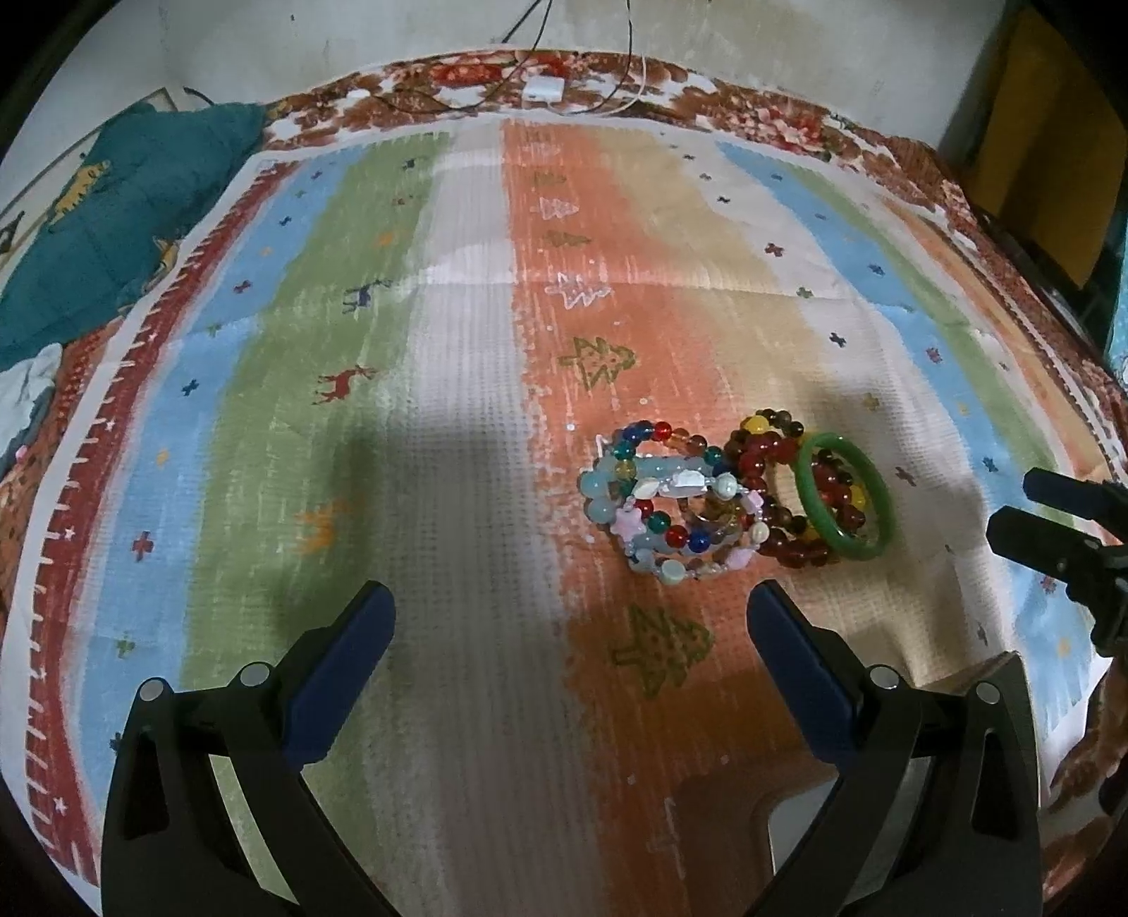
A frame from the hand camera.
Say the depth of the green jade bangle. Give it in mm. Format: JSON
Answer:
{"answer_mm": 171}
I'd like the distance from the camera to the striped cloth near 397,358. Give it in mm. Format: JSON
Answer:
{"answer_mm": 223}
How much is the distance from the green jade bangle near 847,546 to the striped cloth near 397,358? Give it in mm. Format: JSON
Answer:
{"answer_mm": 252}
